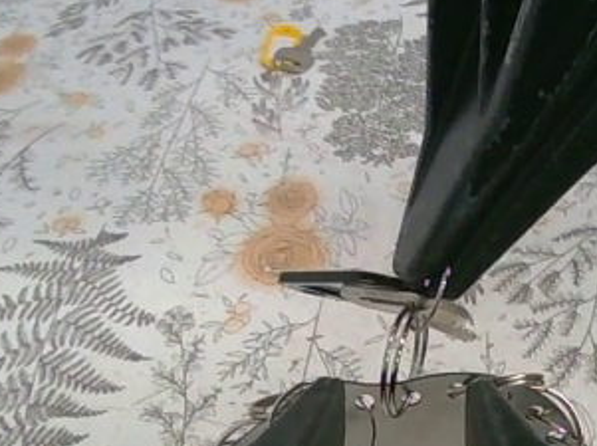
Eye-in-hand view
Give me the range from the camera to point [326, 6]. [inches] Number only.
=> 22.1
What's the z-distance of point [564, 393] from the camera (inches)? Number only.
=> 12.1
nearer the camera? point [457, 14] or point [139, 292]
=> point [457, 14]
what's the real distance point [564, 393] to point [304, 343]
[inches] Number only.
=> 4.6
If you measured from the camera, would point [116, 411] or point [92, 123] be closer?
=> point [116, 411]
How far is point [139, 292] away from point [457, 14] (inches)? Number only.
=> 10.8
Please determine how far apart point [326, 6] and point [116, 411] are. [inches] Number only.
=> 13.3
